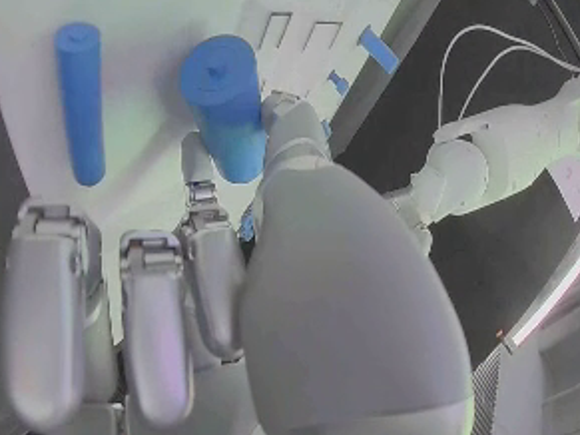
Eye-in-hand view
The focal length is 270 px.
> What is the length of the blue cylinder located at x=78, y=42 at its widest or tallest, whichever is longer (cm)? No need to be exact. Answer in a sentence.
I'd put the blue cylinder located at x=78, y=42 at 5 centimetres.
